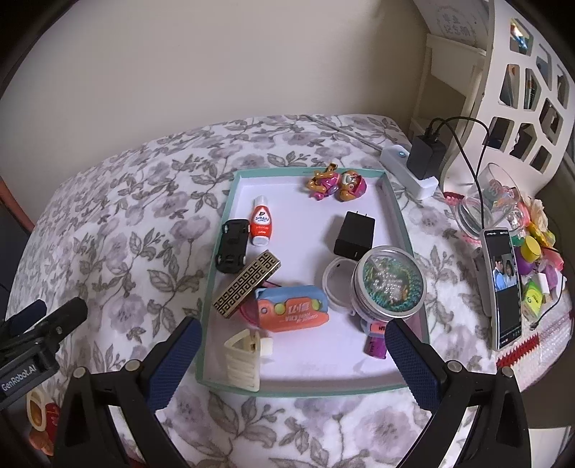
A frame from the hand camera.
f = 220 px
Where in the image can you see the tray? (x=399, y=230)
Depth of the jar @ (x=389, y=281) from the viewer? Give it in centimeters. 18.1
